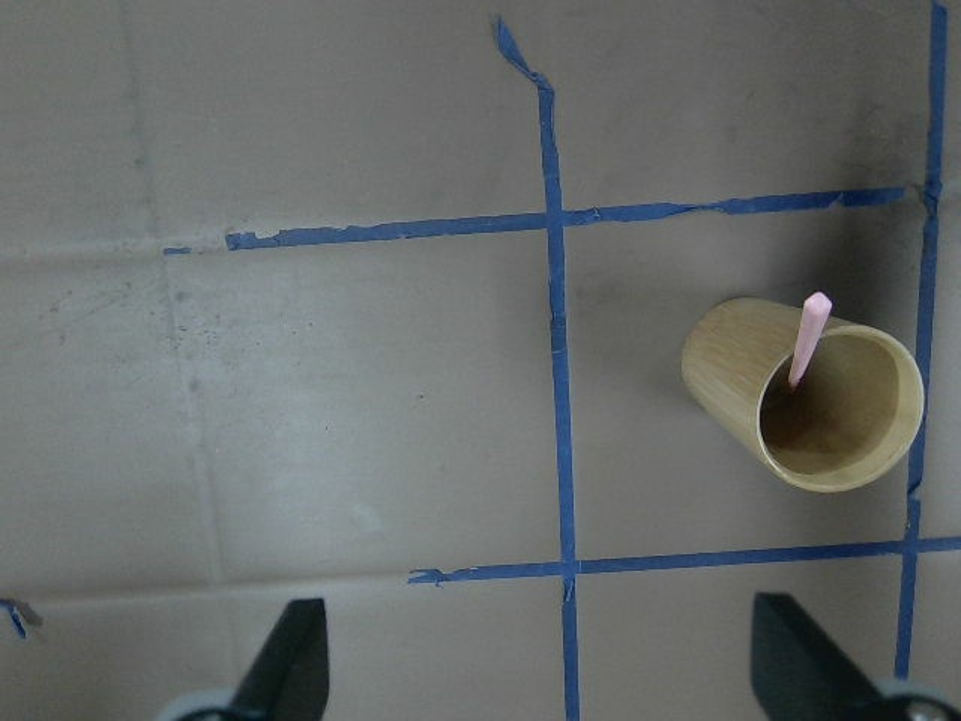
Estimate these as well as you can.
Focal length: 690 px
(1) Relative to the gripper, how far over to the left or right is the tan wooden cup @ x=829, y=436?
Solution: 179 mm right
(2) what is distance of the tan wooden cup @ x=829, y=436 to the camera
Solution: 384 mm
